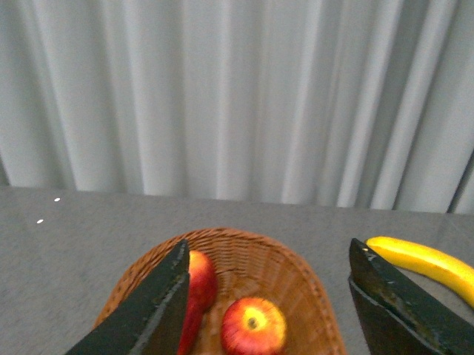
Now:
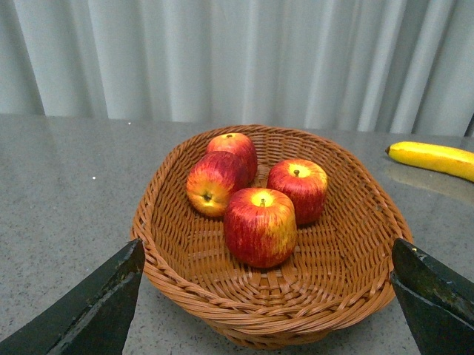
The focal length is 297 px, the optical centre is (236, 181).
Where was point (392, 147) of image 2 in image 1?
[369, 242]
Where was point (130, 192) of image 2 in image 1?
[79, 314]
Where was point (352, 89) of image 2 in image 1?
[330, 163]
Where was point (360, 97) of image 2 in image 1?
[339, 172]
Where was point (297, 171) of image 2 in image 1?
[252, 320]
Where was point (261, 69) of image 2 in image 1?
[236, 146]
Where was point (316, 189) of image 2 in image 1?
[270, 350]
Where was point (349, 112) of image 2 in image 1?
[329, 186]
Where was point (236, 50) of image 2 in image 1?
[209, 126]
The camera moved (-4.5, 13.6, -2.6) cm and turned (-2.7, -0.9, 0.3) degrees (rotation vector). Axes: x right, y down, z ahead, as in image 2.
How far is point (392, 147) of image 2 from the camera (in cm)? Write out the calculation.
Same point in image 1: (369, 242)
Lens distortion: small
With the camera's turn undone = (369, 242) rotated by (2.7, 0.9, -0.3) degrees = (374, 227)
Shift in y = 227 - 147 = 80 px
Pixels from centre = 227 - 181 = 46 px
Depth = (focal length * move down - pixels from centre * move ahead) / shift = (297 * 13.6 - 46 * (-2.6)) / 80 = (4039.2 - (-119.6)) / 80 = 4158.8 / 80 = 52.0 cm
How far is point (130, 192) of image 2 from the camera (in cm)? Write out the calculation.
Same point in image 1: (79, 314)
Lens distortion: small
With the camera's turn undone = (79, 314) rotated by (2.7, 0.9, -0.3) degrees = (89, 297)
Shift in y = 297 - 192 = 105 px
Pixels from centre = 297 - 181 = 116 px
Depth = (focal length * move down - pixels from centre * move ahead) / shift = (297 * 13.6 - 116 * (-2.6)) / 105 = (4039.2 - (-301.6)) / 105 = 4340.8 / 105 = 41.3 cm
